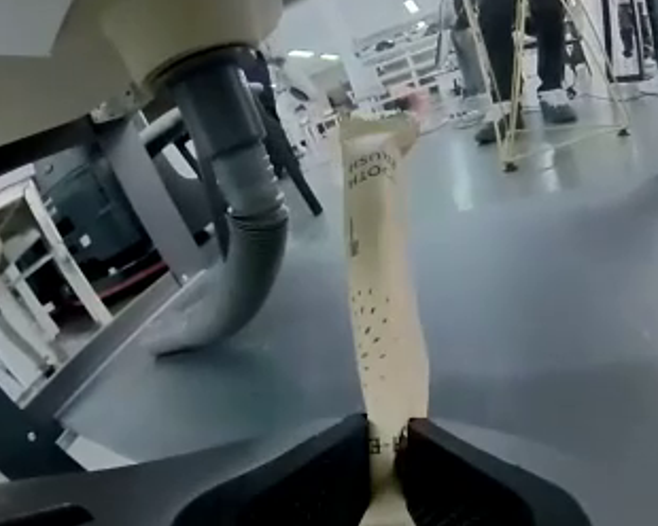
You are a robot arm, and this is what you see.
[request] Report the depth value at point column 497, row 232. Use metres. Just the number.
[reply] 0.245
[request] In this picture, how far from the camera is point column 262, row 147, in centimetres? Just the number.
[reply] 17.4
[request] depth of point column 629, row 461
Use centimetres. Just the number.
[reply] 7.2
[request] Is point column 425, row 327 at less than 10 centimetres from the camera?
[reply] no
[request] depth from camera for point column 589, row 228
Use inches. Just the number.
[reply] 7.6
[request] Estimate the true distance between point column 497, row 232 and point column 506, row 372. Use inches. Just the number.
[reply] 5.9
